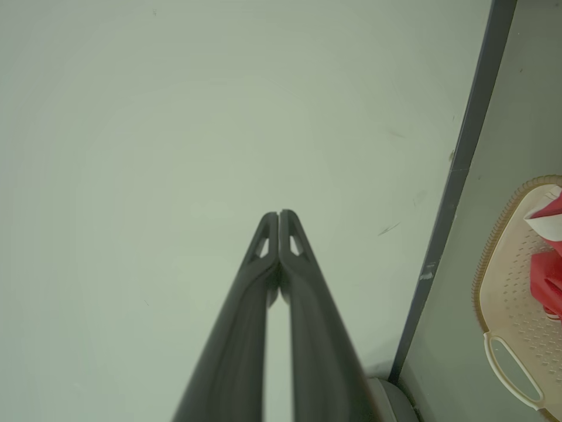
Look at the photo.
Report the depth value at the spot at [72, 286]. about 635 mm
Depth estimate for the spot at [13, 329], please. about 673 mm
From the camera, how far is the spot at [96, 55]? about 403 mm
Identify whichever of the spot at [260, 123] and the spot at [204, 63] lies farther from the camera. the spot at [260, 123]
